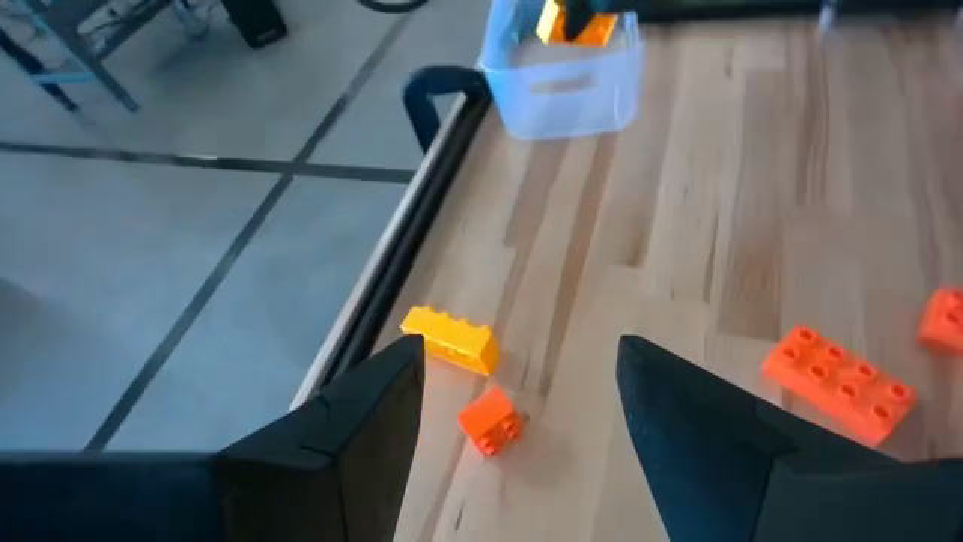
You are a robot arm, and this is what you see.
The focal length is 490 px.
- If fog creeps into the image from the top edge, which of the small orange block @ (489, 422) or the yellow block @ (449, 337) is swallowed first?
= the yellow block
- With a dark bar growing down from the image's top, would the small orange block @ (489, 422) stay uncovered longer than the yellow block @ (449, 337)?
= yes
